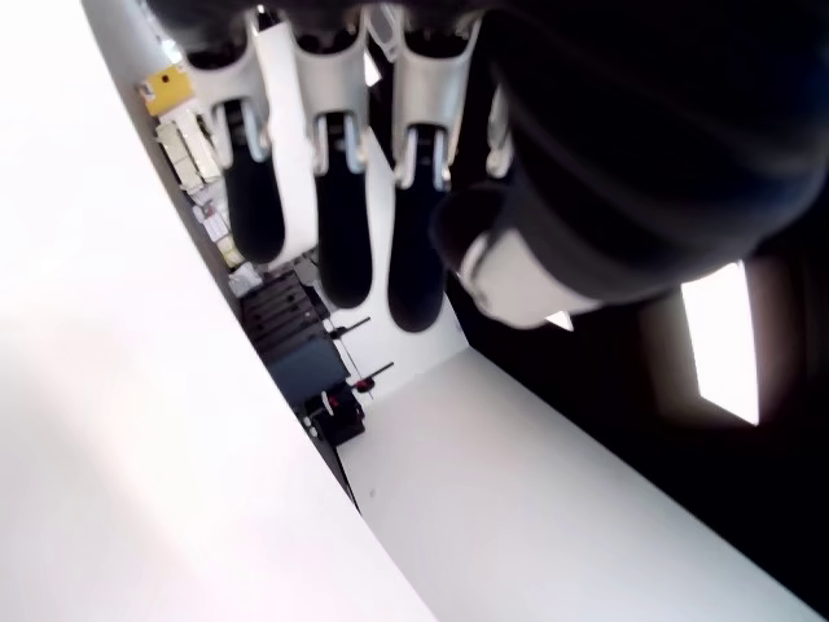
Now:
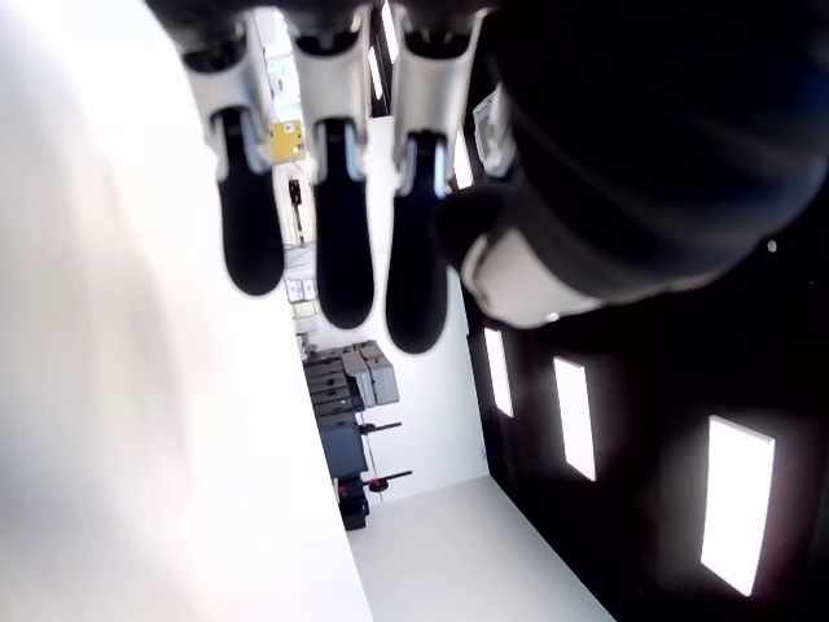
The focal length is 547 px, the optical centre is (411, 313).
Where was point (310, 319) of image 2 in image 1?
hidden
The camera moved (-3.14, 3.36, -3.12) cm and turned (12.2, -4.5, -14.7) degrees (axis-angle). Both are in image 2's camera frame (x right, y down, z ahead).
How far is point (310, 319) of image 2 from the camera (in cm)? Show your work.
Match in image 1: hidden, so can't triangulate
Depth by eye ~ 542.9 cm
